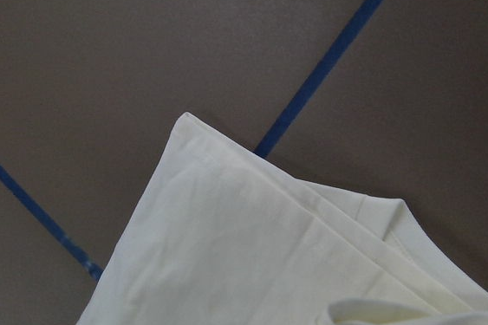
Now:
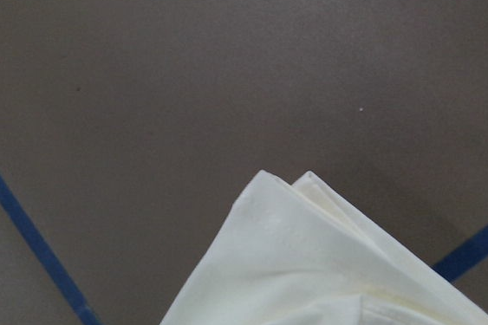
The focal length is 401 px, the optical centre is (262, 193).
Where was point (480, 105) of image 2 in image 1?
[259, 57]
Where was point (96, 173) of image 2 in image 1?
[59, 152]
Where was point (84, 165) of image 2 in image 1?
[52, 149]
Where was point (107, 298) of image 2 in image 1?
[76, 228]
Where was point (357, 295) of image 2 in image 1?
[207, 180]
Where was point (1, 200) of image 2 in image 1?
[6, 184]
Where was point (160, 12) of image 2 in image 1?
[82, 46]
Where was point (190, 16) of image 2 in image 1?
[98, 45]
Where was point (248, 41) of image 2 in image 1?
[132, 51]
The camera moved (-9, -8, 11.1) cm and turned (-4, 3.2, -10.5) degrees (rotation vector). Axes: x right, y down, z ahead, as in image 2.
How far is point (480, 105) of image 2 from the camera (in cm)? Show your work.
Match in image 1: (259, 57)
Lens distortion: small
Corrected for the turn = (259, 57) rotated by (4, -3.2, 10.5) degrees = (264, 25)
Disparity in x = 264 − 480 = -216 px
Pixels from centre = 264 − 262 = 2 px
Depth = (focal length × move right − pixels from centre × move ahead) / disparity = (401 × (-9) − 2 × 11.1) / (-216) = (-3609 − 22.2) / (-216) = -3631.2 / (-216) = 16.8 cm
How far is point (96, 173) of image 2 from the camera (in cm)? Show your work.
Match in image 1: (59, 152)
Lens distortion: small
Corrected for the turn = (59, 152) rotated by (4, -3.2, 10.5) degrees = (41, 82)
Disparity in y = 82 − 173 = -91 px
Pixels from centre = 82 − 193 = -111 px
Depth = (focal length × move down − pixels from centre × move ahead) / disparity = (401 × (-8) − (-111) × 11.1) / (-91) = (-3208 − (-1232.1)) / (-91) = -1975.9 / (-91) = 21.7 cm
